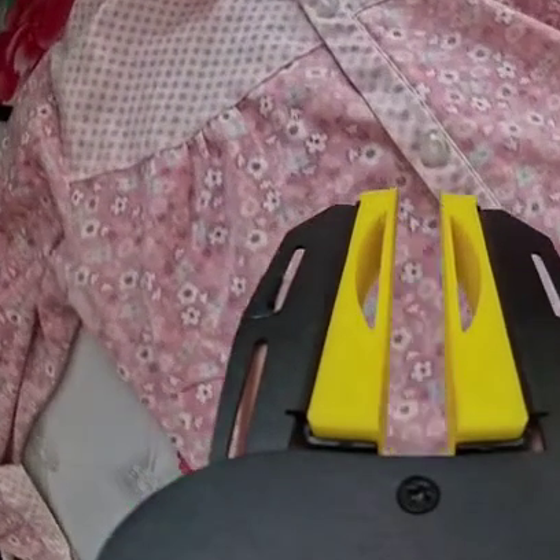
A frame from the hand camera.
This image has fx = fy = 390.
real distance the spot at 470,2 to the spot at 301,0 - 121 millimeters
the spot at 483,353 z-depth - 69 millimeters
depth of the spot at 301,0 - 230 millimeters
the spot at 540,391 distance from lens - 60 millimeters
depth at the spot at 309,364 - 78 millimeters
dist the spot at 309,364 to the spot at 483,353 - 35 millimeters
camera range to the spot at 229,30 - 253 millimeters
